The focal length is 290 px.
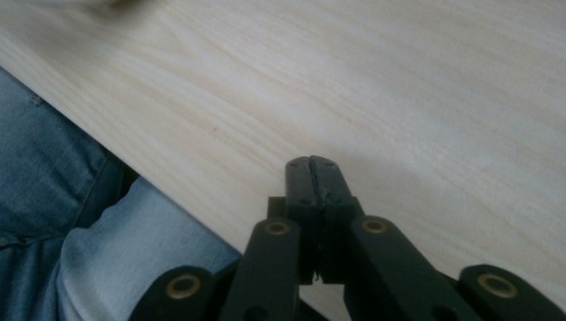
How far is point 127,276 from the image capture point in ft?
0.67

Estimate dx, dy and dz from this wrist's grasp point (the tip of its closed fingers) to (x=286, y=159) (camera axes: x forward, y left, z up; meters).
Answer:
(0.044, 0.007, 0.007)

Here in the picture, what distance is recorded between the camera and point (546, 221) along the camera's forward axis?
0.13 metres

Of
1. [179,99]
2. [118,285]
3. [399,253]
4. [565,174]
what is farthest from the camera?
[118,285]

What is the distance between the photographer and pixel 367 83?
0.501ft

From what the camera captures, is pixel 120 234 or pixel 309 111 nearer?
pixel 309 111

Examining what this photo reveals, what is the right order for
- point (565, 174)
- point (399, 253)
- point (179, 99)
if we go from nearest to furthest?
point (399, 253), point (565, 174), point (179, 99)

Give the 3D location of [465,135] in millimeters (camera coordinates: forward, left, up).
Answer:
(140, -89, 12)

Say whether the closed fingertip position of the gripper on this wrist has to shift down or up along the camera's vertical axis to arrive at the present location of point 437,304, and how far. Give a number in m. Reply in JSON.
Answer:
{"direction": "down", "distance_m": 0.018}

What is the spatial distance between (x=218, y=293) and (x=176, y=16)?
0.581 ft

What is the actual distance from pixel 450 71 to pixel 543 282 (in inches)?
4.12

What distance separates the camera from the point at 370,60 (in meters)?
0.15

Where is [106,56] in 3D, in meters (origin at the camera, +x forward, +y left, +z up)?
(0.188, 0.115, 0.067)

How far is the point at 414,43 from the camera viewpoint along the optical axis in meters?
0.15

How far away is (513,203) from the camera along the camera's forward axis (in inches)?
5.23

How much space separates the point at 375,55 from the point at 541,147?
0.09 meters

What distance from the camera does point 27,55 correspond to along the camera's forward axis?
20.0cm

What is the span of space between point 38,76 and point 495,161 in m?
0.28

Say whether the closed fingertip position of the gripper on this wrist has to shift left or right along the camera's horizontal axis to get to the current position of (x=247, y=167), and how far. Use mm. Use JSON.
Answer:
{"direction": "left", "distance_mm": 28}

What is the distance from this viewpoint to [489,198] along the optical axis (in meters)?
0.14

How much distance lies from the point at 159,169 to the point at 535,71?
7.95 inches

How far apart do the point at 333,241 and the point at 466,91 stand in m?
0.11

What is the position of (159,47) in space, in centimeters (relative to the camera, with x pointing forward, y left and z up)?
(18.1, 7.7, 7.0)

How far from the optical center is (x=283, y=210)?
0.09 metres

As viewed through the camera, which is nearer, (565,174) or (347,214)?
(347,214)

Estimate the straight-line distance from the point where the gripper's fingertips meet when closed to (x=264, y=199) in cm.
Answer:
5.0
